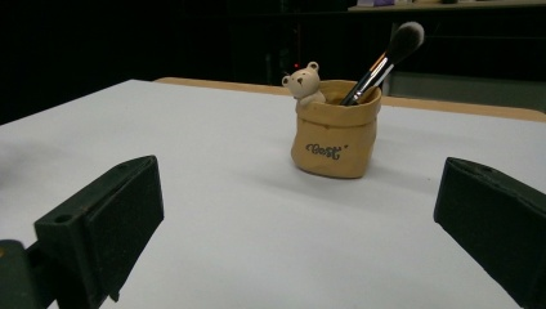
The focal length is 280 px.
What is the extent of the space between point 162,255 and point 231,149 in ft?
0.525

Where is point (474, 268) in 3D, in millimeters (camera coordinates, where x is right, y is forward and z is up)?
(133, 181, -74)

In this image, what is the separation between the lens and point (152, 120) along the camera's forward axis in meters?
0.449

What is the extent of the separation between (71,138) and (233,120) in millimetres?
243

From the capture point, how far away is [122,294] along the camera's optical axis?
7.42 inches

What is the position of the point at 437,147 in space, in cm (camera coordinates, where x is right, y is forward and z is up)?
(18.5, 31.0, 0.9)

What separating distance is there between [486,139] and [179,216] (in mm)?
341

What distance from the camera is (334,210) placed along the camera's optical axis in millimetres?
239

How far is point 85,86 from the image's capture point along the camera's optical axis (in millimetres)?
1202

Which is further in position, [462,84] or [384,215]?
[462,84]

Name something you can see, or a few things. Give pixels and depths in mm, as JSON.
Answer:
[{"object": "makeup brush", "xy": [385, 62], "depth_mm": 252}, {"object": "tan bag-shaped holder", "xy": [335, 135], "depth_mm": 248}]

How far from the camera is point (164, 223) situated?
24.4 centimetres

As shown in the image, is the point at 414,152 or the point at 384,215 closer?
the point at 384,215

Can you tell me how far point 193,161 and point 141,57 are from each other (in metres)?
1.306

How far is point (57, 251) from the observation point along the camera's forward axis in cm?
5.5

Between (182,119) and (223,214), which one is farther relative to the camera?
(182,119)

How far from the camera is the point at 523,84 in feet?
4.301

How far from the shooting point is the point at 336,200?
0.250m
